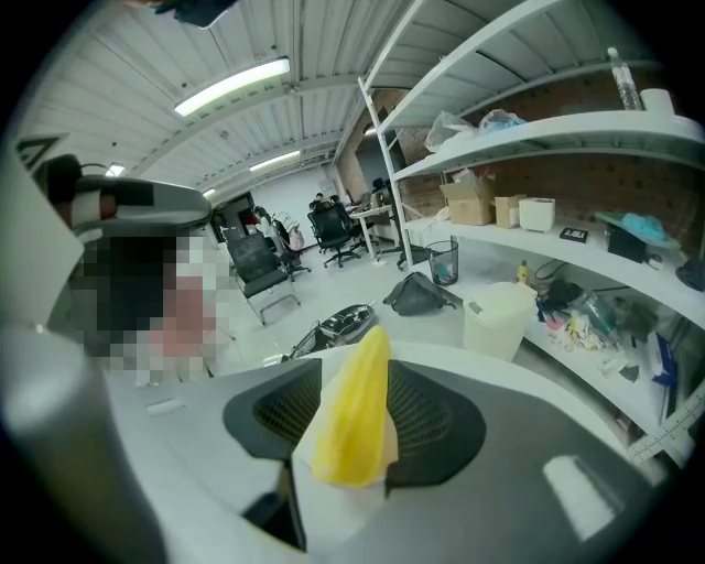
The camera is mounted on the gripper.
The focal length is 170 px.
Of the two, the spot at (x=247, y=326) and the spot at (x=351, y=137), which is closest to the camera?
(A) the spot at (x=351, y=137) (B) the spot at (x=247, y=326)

B

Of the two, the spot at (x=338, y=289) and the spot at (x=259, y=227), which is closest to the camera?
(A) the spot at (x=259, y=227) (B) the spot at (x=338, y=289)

B

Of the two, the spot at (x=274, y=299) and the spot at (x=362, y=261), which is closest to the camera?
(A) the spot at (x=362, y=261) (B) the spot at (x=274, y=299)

B

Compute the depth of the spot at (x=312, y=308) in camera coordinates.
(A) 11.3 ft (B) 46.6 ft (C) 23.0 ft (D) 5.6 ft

D

